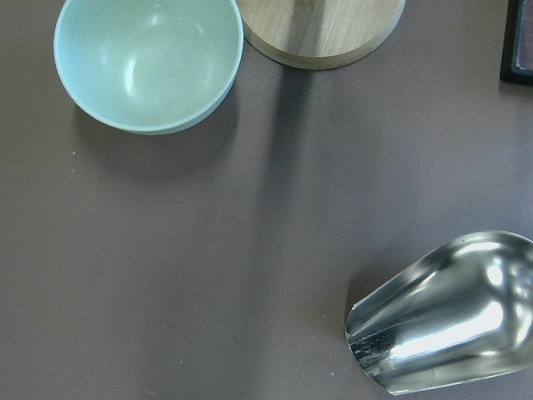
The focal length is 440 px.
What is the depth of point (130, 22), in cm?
35.3
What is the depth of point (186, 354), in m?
0.338
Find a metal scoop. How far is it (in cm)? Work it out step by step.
Position in the image: (474, 311)
Edges: (446, 245), (474, 379)
Size in pixels = √((474 - 446)² + (379 - 245)²) = 137 px
True size ≈ 9.6 cm
Distance from the camera = focal length × true size / size in pixels = 440 × 9.6 / 137 = 30.8 cm
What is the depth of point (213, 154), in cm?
35.5
